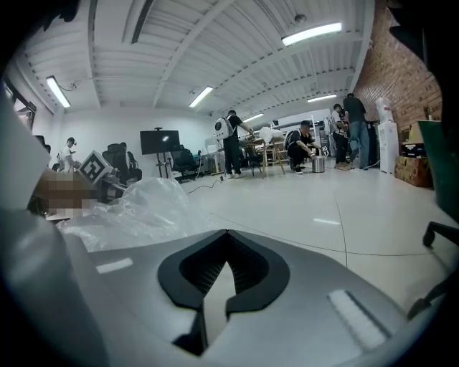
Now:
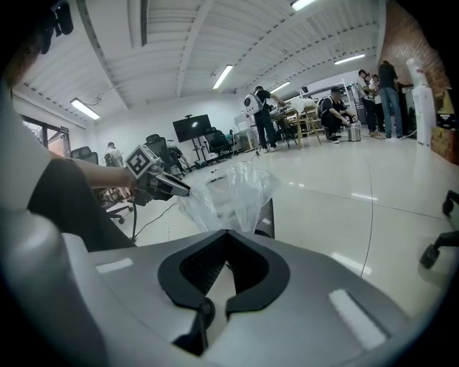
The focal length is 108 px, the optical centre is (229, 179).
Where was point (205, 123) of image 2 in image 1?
[174, 139]
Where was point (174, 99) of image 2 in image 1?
[149, 108]
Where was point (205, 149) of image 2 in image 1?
[168, 166]
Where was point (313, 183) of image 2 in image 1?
[272, 223]
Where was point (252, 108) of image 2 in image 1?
[222, 133]
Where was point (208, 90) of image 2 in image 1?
[184, 107]
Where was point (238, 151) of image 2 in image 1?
[204, 173]
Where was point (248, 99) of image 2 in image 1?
[219, 123]
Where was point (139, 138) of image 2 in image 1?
[102, 141]
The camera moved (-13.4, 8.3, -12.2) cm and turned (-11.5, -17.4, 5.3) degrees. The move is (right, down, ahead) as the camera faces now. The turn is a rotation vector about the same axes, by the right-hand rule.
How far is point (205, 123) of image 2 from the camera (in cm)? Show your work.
Match in image 1: (174, 139)
Lens distortion: too large to triangulate
Estimated depth: about 343.6 cm
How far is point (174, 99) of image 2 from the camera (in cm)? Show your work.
Match in image 1: (149, 108)
Lens distortion: too large to triangulate
Estimated depth: about 317.3 cm
